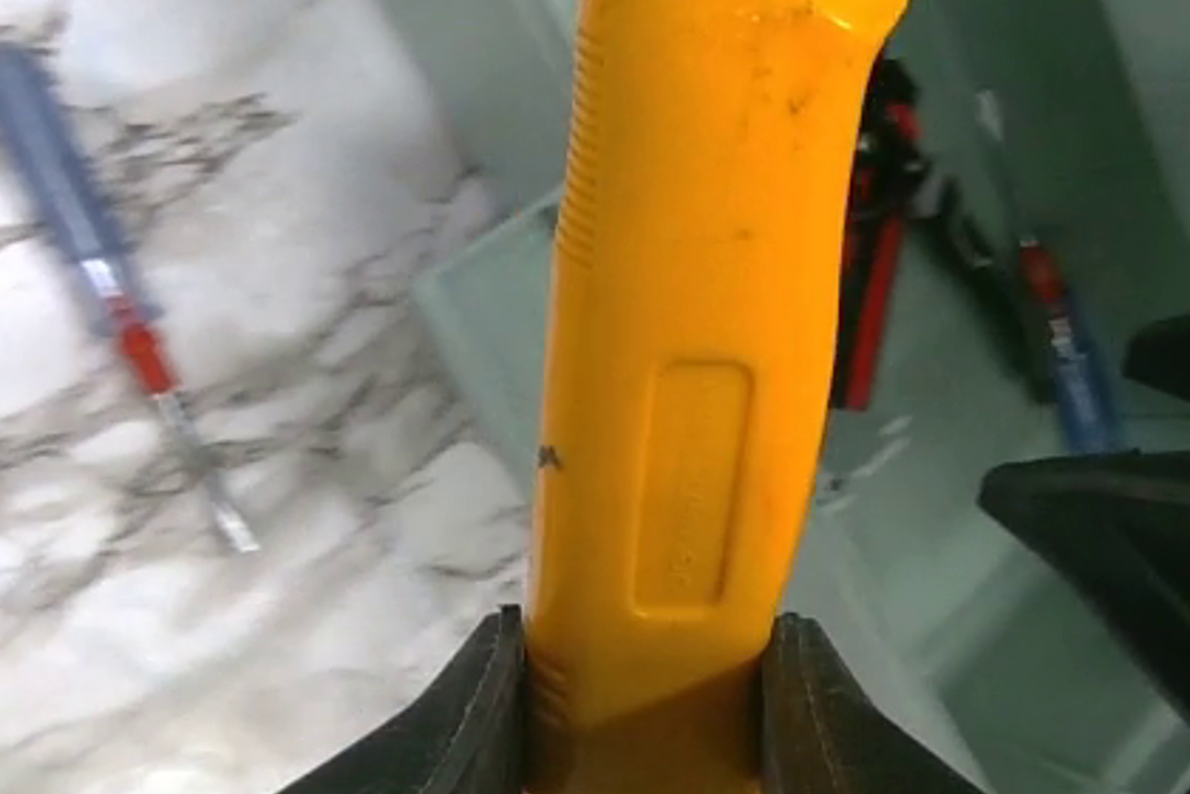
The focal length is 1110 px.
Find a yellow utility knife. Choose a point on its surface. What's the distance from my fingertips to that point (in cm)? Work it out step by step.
Where the fingertips would meet: at (662, 644), depth ≈ 14.9 cm
Yellow utility knife: at (738, 15), depth ≈ 9.0 cm
Forward = object depth - fingertip depth = 9.0 - 14.9 = -5.9 cm
Right of the fingertips ≈ 0.9 cm
Down from the fingertips ≈ -5.8 cm
Straight-line distance = sqrt(forward^2 + right^2 + down^2) = sqrt((-5.9)^2 + 0.9^2 + (-5.8)^2) = 8.3 cm
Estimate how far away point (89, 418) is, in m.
0.282
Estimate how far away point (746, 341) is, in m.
0.103
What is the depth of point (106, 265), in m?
0.272
